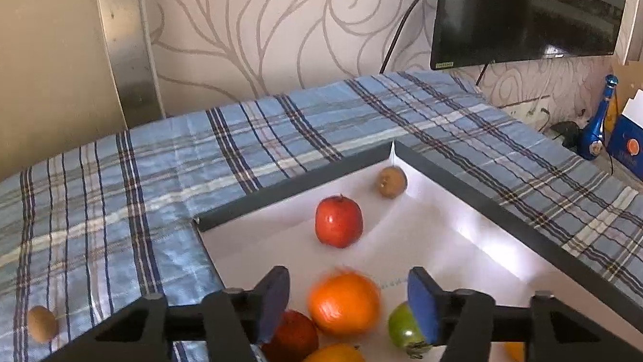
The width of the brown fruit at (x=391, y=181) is 24 millimetres.
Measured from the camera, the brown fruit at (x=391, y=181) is 286 millimetres away.
